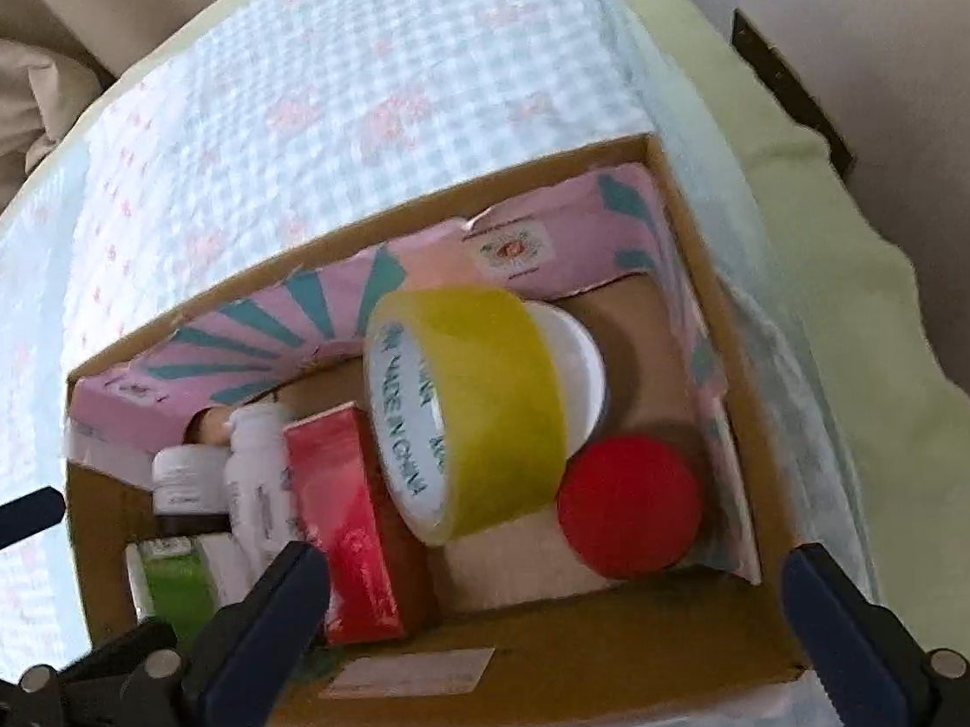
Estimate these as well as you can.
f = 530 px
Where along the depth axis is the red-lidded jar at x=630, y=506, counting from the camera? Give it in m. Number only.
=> 0.185
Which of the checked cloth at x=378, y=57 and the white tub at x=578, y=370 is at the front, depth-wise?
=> white tub
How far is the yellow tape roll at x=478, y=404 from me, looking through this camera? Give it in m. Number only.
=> 0.161
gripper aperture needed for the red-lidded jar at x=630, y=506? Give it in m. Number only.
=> 0.055
